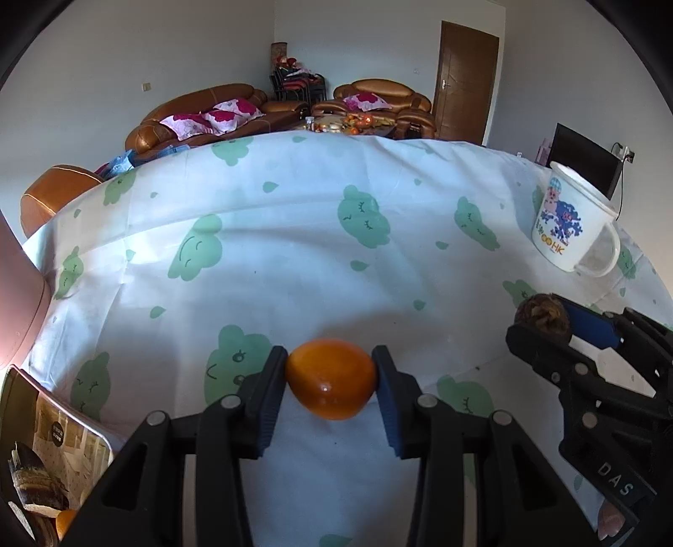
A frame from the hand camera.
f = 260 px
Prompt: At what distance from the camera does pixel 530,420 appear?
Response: Estimated at 0.102 meters.

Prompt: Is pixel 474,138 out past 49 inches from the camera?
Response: yes

